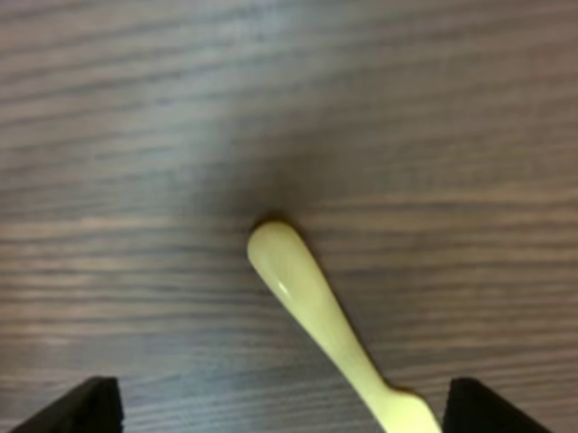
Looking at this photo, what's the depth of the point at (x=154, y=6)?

185 mm, roughly.

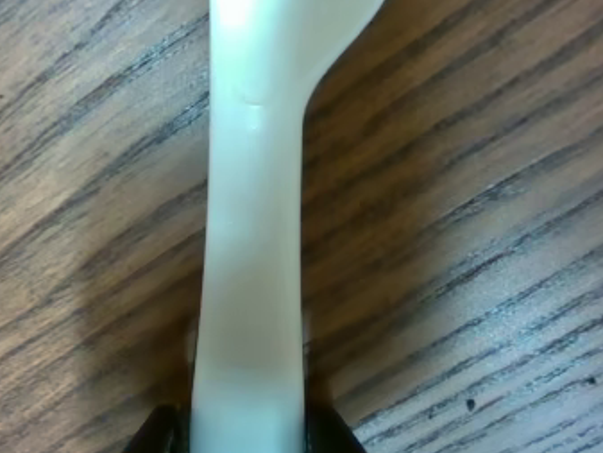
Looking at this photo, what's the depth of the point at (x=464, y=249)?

85 mm, roughly.

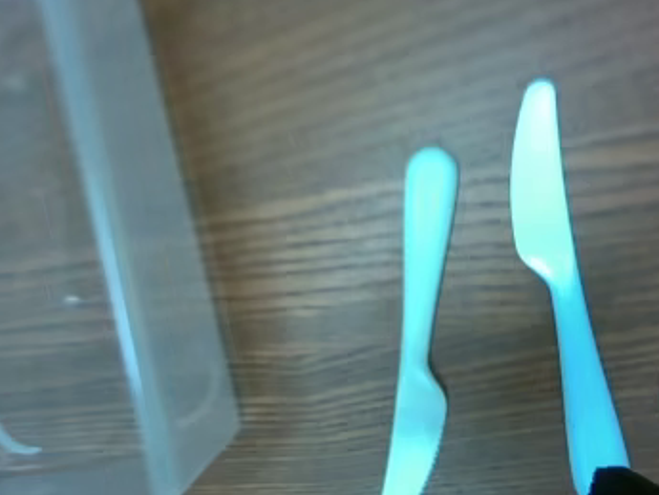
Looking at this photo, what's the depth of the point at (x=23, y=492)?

329 mm, roughly.

